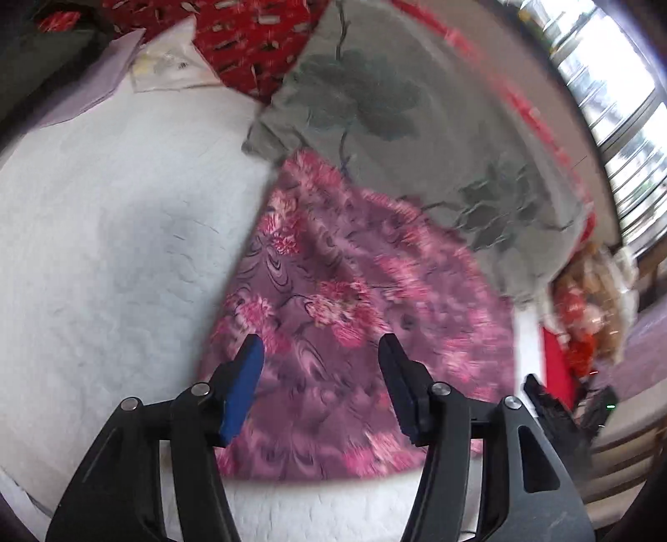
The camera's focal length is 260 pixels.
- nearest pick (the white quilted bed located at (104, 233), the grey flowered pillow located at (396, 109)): The white quilted bed.
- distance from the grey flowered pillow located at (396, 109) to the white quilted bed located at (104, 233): 0.322 meters.
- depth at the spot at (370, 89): 0.238 meters.
